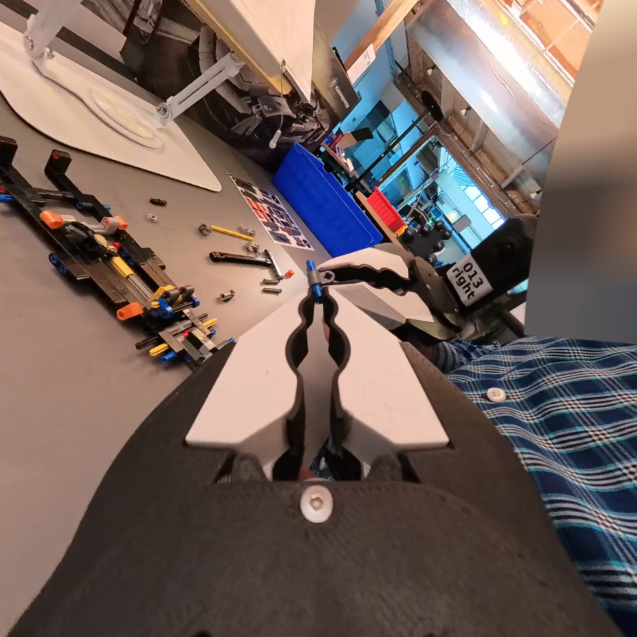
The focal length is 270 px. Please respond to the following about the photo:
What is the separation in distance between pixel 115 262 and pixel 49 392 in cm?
9.9

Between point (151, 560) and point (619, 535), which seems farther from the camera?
point (619, 535)

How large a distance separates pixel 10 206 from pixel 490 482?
28.2 centimetres

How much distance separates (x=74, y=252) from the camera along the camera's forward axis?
0.173 m

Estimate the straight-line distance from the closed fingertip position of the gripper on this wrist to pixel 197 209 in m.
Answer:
0.264

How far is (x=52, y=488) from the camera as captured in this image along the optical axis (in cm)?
11.6

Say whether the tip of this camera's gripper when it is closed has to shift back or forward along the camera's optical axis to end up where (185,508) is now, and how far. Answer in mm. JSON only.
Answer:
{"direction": "back", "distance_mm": 103}

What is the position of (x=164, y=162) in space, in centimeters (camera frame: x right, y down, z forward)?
(-19.2, -19.4, 33.3)

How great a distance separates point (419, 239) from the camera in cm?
185.9

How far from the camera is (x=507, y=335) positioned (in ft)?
2.650

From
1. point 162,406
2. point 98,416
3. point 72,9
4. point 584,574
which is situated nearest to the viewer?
point 162,406

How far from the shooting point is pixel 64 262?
0.164 meters

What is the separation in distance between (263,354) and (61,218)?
0.185m

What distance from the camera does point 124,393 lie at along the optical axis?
6.20 inches

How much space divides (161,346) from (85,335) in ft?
0.133

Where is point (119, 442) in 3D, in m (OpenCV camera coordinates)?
(-0.106, 0.066, 0.143)

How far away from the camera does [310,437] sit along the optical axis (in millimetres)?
247

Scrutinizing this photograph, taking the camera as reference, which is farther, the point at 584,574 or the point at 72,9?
the point at 72,9

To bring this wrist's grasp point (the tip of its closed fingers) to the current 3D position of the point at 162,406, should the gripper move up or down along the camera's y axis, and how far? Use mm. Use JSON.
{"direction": "down", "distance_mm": 39}

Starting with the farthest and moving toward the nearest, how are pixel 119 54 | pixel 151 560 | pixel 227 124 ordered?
pixel 227 124 > pixel 119 54 > pixel 151 560

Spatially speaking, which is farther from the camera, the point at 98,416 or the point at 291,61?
the point at 291,61

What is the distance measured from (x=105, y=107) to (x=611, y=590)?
517mm

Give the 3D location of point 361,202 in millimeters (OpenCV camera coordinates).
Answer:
(317, -854, 1974)

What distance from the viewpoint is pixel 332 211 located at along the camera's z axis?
608 millimetres

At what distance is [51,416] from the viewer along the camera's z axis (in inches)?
5.09

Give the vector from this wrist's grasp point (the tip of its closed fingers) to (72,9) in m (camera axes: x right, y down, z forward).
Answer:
(-0.208, -0.245, 0.074)

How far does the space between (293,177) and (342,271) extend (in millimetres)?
545
